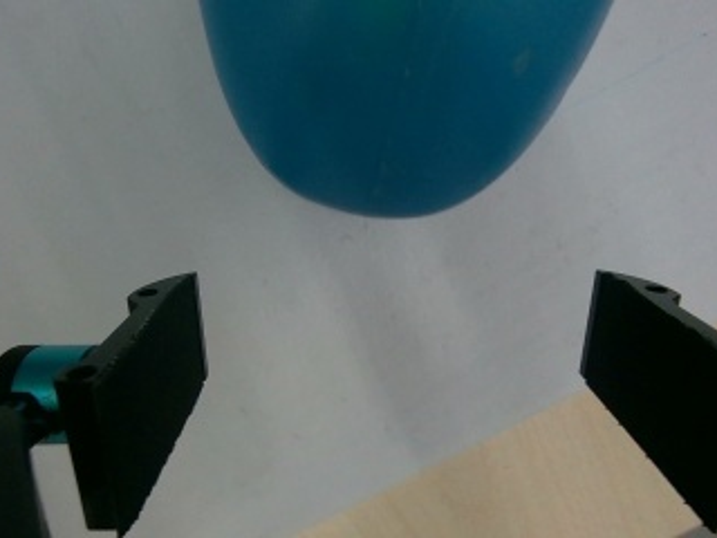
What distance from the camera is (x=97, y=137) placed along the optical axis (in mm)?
198

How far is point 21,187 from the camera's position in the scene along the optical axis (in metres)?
0.198

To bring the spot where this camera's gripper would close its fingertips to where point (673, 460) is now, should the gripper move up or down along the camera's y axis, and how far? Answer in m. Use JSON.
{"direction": "down", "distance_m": 0.024}

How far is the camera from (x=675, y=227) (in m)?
0.228

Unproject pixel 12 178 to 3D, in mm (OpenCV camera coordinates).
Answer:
(-144, -38, 197)

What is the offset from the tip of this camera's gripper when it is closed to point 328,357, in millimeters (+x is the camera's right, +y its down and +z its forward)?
(-19, 34, 108)

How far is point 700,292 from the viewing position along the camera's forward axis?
0.234 metres

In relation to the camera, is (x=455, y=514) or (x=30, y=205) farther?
(x=455, y=514)

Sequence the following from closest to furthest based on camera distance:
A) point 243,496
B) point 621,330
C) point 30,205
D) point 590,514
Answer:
point 621,330
point 30,205
point 243,496
point 590,514

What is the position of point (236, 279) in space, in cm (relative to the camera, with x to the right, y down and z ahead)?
(-5.3, 0.4, 21.1)

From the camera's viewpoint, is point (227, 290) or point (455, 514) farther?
point (455, 514)

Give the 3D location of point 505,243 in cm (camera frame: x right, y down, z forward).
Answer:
(6.6, -1.2, 22.1)

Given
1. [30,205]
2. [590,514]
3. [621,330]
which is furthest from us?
[590,514]

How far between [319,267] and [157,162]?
0.267ft

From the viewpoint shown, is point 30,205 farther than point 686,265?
No

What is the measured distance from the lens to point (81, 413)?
0.204 ft

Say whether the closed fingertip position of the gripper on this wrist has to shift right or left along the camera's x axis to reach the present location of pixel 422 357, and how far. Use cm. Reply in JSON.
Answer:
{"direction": "right", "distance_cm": 2.4}

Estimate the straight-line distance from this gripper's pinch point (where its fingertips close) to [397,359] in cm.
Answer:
11.7

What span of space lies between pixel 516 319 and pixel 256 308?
0.389 ft

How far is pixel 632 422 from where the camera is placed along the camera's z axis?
0.088 metres

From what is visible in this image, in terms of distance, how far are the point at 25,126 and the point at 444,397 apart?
216 millimetres

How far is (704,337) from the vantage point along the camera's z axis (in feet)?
0.239

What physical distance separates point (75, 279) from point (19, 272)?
0.024 m

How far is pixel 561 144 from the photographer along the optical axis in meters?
0.217

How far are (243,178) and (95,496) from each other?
0.157 metres

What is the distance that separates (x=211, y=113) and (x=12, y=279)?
0.111m

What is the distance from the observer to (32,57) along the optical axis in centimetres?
19.1
